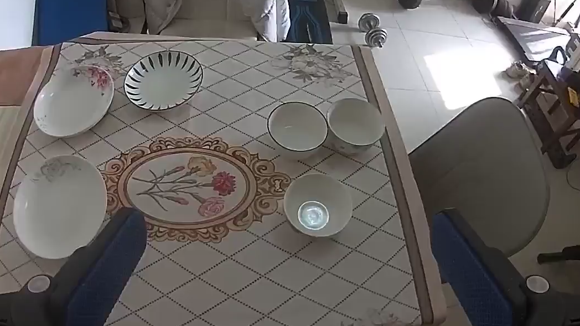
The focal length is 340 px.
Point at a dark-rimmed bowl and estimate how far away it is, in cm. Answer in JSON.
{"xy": [296, 126], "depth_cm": 67.7}
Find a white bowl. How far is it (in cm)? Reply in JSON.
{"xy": [356, 124], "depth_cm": 68.7}
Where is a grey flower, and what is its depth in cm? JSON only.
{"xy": [60, 206], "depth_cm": 51.4}
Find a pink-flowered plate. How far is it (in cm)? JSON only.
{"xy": [73, 98], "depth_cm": 68.8}
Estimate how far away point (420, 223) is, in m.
0.596
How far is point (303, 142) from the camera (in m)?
0.661
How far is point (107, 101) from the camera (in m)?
0.695
